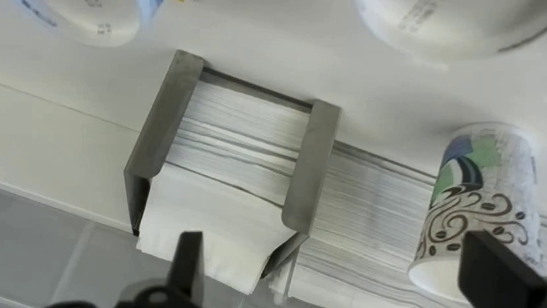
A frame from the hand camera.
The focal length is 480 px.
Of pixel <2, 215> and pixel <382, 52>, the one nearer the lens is pixel <382, 52>.
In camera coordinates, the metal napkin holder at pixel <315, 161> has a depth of 36.6 cm.
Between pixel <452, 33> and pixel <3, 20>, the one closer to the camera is pixel <452, 33>.
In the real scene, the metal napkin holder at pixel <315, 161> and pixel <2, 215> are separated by 32.3 cm, point to point.
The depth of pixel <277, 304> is 48.7 cm.
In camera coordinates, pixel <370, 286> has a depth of 39.7 cm.
